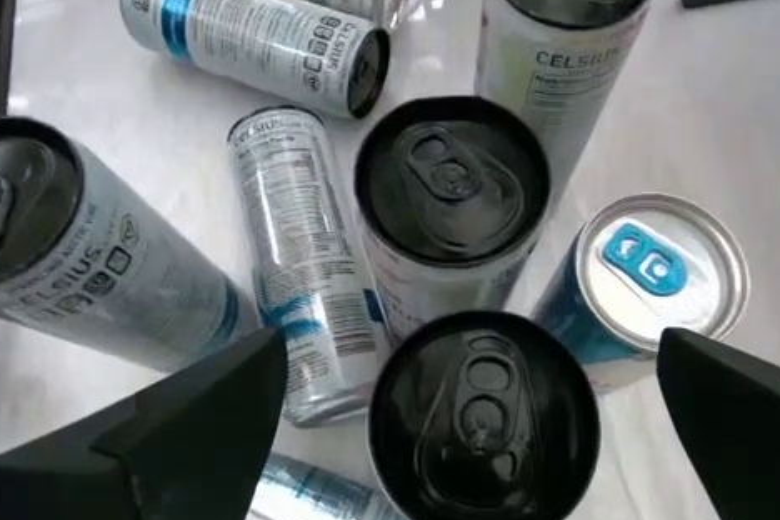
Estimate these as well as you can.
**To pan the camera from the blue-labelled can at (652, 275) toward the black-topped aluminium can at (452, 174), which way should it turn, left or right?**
left

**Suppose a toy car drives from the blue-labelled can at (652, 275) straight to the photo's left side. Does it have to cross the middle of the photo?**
yes

